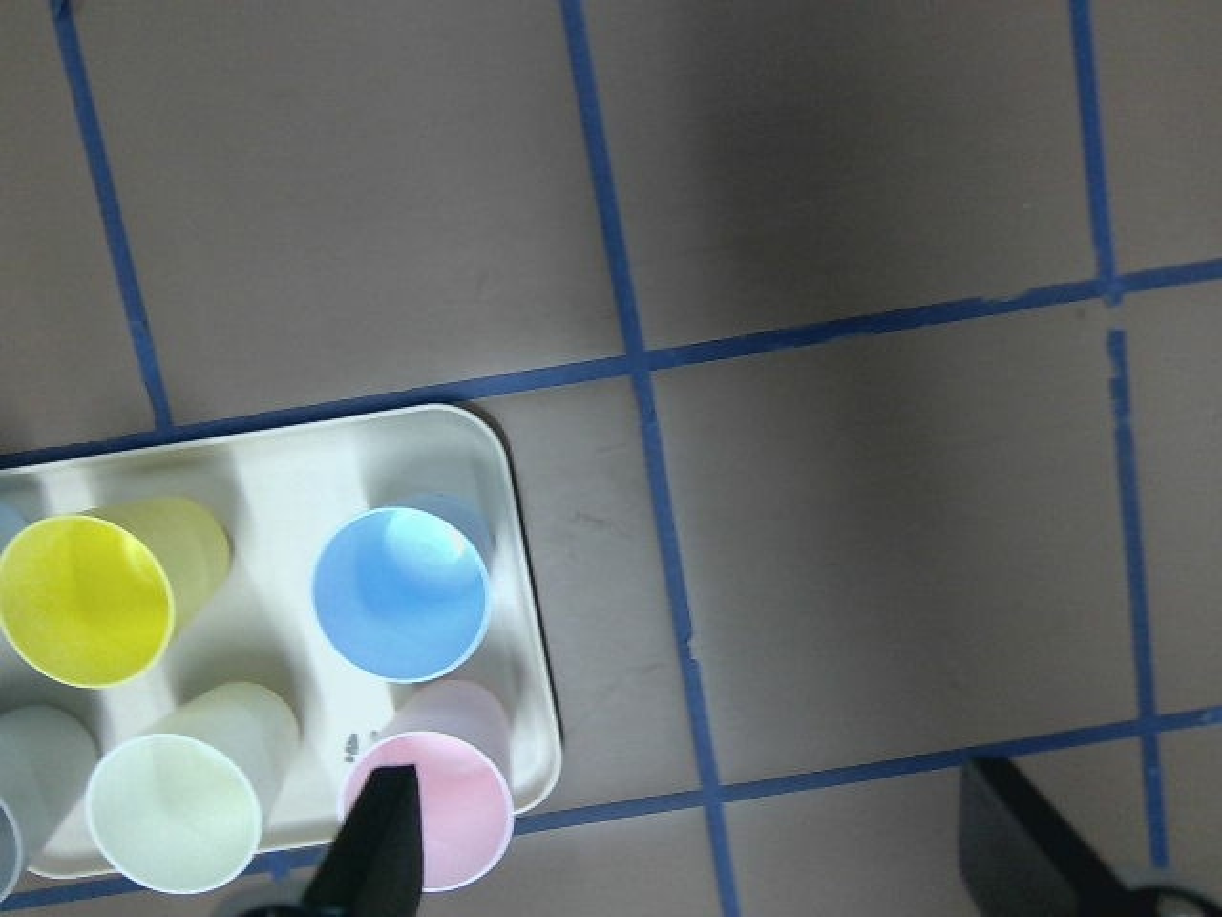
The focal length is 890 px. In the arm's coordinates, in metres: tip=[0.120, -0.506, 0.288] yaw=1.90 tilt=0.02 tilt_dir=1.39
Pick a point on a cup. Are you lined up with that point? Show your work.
Cup: at (180, 797)
Where the gripper would land: (635, 502)
Gap right in the image ≈ -0.212 m
Gap up in the image ≈ -0.119 m
Image right, in the arm's axes = (cos(yaw), sin(yaw)) = (cos(1.90), sin(1.90)) = (-0.323, 0.946)
Image up, in the arm's axes = (-sin(yaw), cos(yaw)) = (-0.946, -0.323)
Move = gap right × image right + gap up × image up = -0.212 × (-0.323, 0.946) + (-0.119) × (-0.946, -0.323) = (0.181, -0.162) m
Goal = tip + move = (0.120, -0.506) + (0.181, -0.162) = (0.301, -0.668) m
Length of the move = √(0.181² + (-0.162)²) = 0.243 m
Lined up (within 0.02 m)? 0.243 ≥ 0.02, so no
